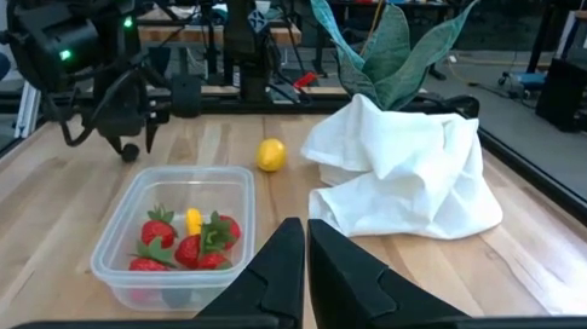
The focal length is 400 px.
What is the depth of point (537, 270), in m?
0.365
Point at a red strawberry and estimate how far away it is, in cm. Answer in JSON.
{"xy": [188, 252], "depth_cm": 32.8}
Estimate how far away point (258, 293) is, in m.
0.065
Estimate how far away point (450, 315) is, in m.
0.060
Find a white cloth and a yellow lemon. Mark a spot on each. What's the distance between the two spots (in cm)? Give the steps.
White cloth: pixel (401, 159), depth ≈ 41.1 cm
Yellow lemon: pixel (271, 153), depth ≈ 51.1 cm
Gap in the image plane ≈ 13.6 cm
Depth gap = 51.1 - 41.1 = 10.0 cm
Total distance = sqrt(gap in the image plane^2 + depth gap^2) = sqrt(13.6^2 + 10.0^2) = 16.9 cm
